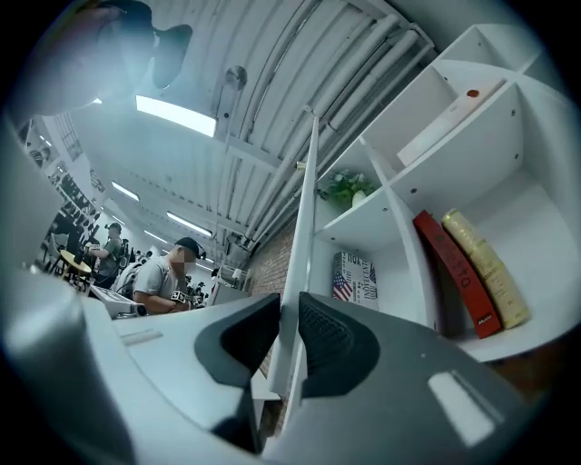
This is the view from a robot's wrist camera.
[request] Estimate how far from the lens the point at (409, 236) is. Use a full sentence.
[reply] The point at (409, 236) lies at roughly 18.2 centimeters from the camera.
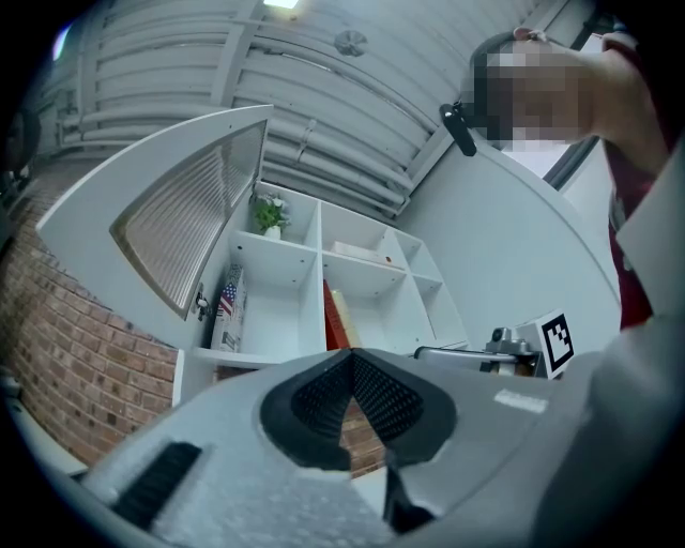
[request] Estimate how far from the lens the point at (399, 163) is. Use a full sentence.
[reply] The point at (399, 163) lies at roughly 144.7 centimeters from the camera.
